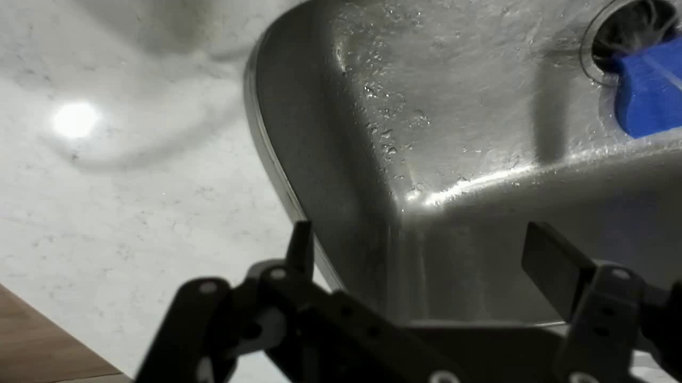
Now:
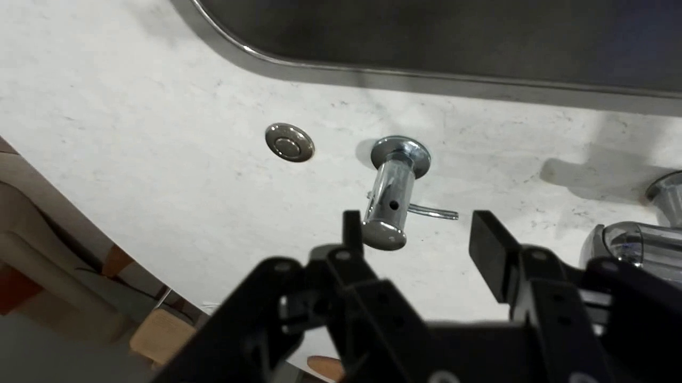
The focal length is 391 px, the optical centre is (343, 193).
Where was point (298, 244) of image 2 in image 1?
out of view
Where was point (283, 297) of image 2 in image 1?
on the gripper
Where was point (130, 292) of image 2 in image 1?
out of view
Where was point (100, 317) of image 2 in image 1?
out of view
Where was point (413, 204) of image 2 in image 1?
out of view
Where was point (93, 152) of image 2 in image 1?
out of view
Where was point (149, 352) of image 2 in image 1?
out of view
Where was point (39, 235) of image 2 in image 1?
out of view
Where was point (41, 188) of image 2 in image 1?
out of view
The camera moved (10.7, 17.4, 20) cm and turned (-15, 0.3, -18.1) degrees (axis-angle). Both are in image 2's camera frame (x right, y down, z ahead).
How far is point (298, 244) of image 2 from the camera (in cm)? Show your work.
In image 1: out of view, so can't triangulate
Estimated depth ≈ 51.0 cm
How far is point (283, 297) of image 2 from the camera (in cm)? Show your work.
In image 1: it moves with the camera, so can't triangulate
Estimated depth ≈ 10.6 cm
